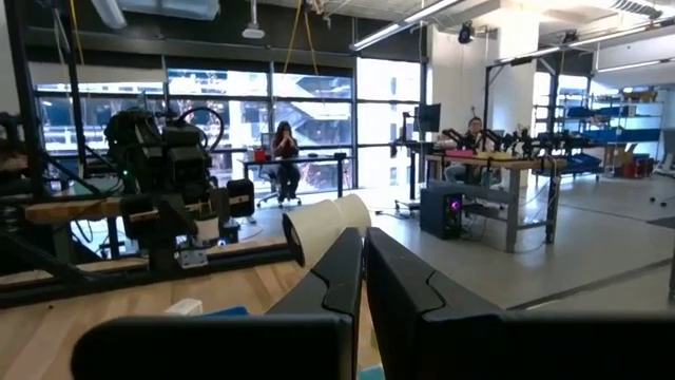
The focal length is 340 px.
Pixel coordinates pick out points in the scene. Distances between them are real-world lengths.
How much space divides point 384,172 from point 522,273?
108.54 inches

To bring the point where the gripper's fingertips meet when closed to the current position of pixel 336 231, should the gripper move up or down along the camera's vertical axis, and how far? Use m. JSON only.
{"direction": "down", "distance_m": 0.063}

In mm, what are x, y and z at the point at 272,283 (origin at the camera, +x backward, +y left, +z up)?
(-671, 123, -188)

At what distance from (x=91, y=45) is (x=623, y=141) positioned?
22.374ft

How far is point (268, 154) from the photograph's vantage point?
4.241m

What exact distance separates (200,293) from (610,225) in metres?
4.527

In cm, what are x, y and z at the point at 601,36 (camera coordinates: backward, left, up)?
(-441.1, -344.2, 194.2)

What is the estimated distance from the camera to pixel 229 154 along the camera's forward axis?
169.75 inches

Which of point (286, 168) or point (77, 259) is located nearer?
point (77, 259)

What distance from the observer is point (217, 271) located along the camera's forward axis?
0.725 m

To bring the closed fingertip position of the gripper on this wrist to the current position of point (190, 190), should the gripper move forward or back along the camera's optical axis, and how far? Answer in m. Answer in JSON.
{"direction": "forward", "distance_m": 0.397}

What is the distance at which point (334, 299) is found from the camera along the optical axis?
0.064m

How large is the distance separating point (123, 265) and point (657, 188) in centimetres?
663.5

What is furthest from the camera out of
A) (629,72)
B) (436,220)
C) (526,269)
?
(629,72)

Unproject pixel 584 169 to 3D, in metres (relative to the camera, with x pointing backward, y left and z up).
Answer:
(-4.877, -3.560, 0.247)

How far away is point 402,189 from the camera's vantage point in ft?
16.162

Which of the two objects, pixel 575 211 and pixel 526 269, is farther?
pixel 575 211

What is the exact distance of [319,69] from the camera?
4594 mm

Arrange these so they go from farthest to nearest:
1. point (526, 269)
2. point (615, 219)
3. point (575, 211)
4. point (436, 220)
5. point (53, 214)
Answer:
1. point (575, 211)
2. point (615, 219)
3. point (436, 220)
4. point (526, 269)
5. point (53, 214)

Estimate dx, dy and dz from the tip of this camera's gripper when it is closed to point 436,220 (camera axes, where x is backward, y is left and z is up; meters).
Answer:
(-3.335, -0.993, -0.314)

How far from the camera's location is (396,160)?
5055 mm

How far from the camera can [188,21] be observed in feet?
12.685

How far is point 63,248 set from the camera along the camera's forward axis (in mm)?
1475

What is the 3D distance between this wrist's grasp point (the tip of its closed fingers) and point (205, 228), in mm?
382

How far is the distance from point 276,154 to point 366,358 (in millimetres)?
3907

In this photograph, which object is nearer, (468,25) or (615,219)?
(615,219)

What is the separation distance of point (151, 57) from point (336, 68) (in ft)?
7.382
